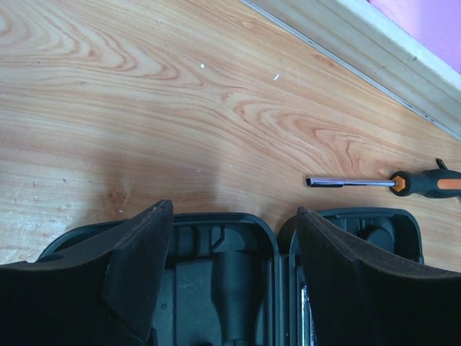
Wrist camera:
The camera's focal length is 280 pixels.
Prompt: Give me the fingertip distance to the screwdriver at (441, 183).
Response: 9.4 inches

